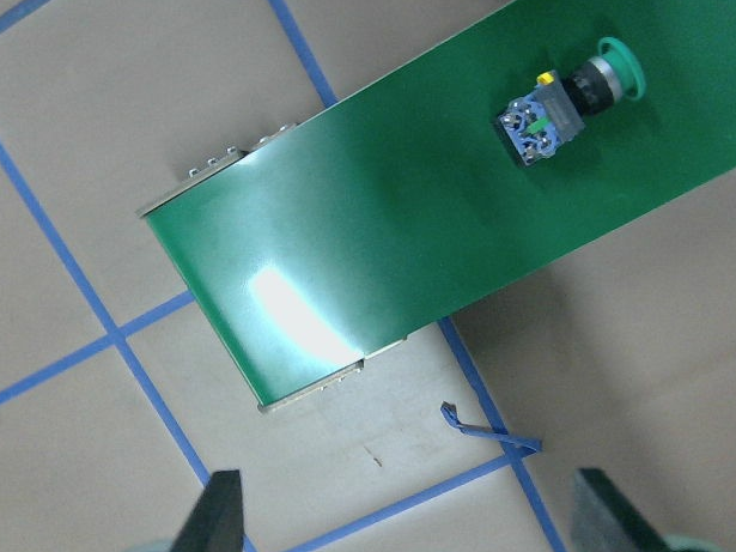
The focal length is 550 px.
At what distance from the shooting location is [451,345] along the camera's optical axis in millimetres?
436

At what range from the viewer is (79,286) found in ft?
1.443

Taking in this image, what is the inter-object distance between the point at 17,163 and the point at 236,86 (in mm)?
181

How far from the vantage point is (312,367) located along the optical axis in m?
0.370

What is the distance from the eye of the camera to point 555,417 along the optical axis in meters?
0.445

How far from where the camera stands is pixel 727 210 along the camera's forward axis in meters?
0.407

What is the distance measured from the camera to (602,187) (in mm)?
338

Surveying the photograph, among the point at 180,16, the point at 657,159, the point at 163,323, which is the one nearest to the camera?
the point at 657,159

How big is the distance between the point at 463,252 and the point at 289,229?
0.367ft

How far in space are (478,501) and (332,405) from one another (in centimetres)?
14.7

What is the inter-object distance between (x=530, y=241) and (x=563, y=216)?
0.025m

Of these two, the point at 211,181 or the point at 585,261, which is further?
the point at 585,261

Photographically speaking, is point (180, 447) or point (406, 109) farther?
point (180, 447)

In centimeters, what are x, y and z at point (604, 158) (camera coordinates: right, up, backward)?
(14.4, 7.1, -33.5)

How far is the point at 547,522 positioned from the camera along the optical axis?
1.522 feet

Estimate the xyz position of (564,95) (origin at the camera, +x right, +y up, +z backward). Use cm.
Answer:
(11.3, 10.4, -31.7)

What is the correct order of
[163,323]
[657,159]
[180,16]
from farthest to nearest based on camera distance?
[163,323]
[180,16]
[657,159]

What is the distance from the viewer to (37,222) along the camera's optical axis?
43.1 cm

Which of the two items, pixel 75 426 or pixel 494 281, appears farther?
pixel 75 426

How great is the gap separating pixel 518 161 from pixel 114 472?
41.1cm

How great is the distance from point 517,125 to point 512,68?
33 millimetres

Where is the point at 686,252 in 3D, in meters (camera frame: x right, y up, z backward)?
(0.239, 0.018, -0.415)

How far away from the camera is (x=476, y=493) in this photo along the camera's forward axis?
1.516ft
